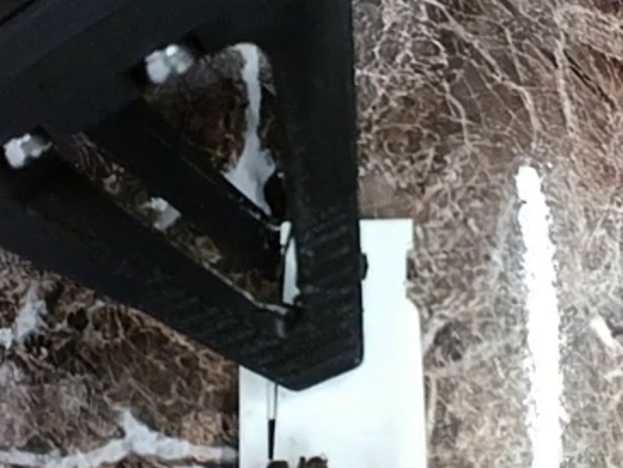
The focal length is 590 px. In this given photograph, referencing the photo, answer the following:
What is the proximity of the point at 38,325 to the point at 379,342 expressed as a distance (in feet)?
0.286

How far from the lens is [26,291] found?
5.56 inches

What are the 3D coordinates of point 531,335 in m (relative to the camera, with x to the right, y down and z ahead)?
(0.050, 0.024, 0.127)

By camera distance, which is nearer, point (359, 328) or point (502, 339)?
point (359, 328)

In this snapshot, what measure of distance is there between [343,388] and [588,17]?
126 mm

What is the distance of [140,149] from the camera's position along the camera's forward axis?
0.379ft

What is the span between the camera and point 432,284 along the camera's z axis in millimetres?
133

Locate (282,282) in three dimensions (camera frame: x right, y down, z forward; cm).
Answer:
(-0.7, 1.1, 13.3)

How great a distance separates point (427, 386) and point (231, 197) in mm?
60

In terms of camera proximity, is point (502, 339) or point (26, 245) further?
point (502, 339)

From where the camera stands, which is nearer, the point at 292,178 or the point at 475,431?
the point at 292,178

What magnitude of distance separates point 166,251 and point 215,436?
6.1cm

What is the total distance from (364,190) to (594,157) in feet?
0.200

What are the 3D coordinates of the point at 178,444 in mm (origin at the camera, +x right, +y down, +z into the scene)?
(-30, 49, 127)

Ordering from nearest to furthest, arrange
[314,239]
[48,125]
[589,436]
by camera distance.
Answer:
[48,125]
[314,239]
[589,436]

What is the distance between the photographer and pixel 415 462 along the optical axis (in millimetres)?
105

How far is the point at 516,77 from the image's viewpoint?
14.7 cm

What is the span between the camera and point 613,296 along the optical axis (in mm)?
128

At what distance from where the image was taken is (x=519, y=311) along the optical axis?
0.424ft

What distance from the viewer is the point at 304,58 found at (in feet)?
0.206

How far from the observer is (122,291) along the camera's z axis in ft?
0.271

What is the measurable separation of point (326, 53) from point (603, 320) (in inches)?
3.99

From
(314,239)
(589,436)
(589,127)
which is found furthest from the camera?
(589,127)
